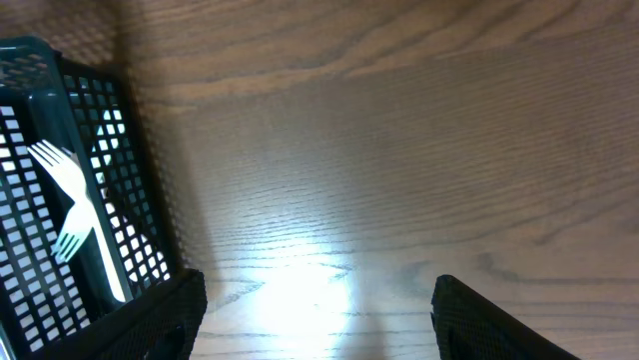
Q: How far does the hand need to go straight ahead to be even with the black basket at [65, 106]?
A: 151 mm
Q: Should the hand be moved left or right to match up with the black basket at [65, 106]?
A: left
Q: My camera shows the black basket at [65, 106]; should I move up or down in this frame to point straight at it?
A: up
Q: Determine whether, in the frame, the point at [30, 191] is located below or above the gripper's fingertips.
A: above
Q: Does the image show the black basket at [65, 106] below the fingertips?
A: no
